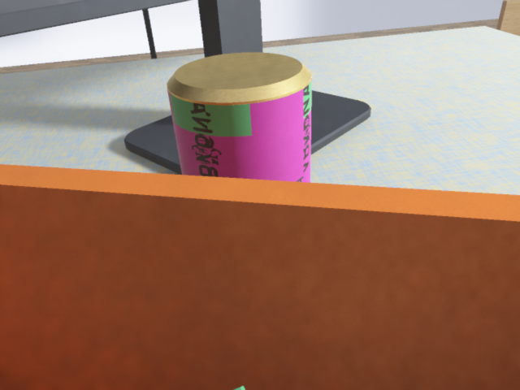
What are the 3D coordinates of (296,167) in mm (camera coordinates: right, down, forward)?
(17, -12, 192)

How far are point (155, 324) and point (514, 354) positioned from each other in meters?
0.103

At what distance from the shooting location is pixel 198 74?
0.186 meters

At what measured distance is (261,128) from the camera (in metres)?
0.172

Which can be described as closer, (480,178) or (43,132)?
(480,178)

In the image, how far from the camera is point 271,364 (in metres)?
0.133

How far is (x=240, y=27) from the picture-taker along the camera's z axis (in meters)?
0.384

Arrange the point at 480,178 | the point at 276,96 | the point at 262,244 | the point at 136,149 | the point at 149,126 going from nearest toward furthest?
1. the point at 262,244
2. the point at 276,96
3. the point at 480,178
4. the point at 136,149
5. the point at 149,126

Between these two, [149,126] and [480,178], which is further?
[149,126]

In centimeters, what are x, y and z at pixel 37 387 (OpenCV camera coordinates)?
(-9.2, 8.0, 17.4)

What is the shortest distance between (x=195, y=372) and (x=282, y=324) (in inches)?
1.70

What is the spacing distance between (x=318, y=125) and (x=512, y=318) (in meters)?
0.322

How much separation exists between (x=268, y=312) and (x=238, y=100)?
8.5 cm

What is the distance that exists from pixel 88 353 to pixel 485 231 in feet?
0.443

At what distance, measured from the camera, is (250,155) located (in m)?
0.178

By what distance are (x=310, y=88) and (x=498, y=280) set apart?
11.7cm

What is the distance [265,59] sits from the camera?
20.1 cm

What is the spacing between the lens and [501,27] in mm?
2470

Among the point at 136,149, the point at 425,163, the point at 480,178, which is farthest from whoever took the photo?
the point at 136,149

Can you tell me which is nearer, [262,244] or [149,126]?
[262,244]

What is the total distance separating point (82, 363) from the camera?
0.512 ft

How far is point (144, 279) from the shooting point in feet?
0.406

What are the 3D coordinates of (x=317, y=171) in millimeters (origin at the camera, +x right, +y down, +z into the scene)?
(48, -19, 353)
